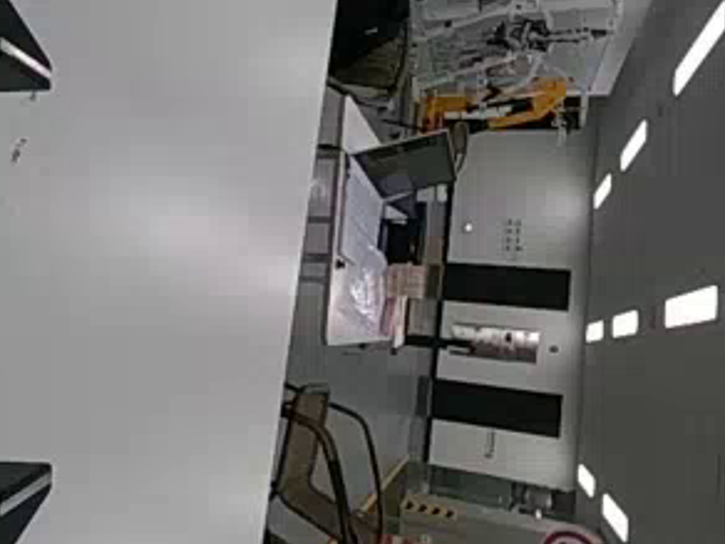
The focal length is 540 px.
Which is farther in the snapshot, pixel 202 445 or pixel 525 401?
pixel 525 401

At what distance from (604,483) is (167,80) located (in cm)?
835.0

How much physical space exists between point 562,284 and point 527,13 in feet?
18.410

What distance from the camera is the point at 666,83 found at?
635.1 centimetres

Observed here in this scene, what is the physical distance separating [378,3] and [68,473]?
1411 mm

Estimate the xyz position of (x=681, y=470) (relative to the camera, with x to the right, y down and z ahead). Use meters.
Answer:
(2.691, 1.694, 4.859)

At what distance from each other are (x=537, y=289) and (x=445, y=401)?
2.380 meters

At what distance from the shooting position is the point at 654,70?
680.9 cm

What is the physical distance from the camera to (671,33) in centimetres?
627.5

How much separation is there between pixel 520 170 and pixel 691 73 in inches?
135.13

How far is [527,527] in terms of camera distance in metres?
7.429

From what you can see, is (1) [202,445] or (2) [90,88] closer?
(2) [90,88]

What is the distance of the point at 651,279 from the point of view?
6.255 meters

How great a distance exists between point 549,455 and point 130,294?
9.622 metres

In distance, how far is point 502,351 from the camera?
9.031 meters

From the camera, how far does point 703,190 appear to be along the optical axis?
4.976m

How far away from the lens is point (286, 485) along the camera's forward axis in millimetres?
1872

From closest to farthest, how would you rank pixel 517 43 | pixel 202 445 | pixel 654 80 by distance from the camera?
pixel 202 445, pixel 517 43, pixel 654 80

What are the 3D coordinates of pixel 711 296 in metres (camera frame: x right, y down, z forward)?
(2.768, 0.200, 4.600)

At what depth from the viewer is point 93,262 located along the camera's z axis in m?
0.342

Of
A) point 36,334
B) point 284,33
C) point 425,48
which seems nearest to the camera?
point 36,334

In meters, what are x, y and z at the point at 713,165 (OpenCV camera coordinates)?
(2.915, -0.895, 4.814)

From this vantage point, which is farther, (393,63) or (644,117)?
(644,117)
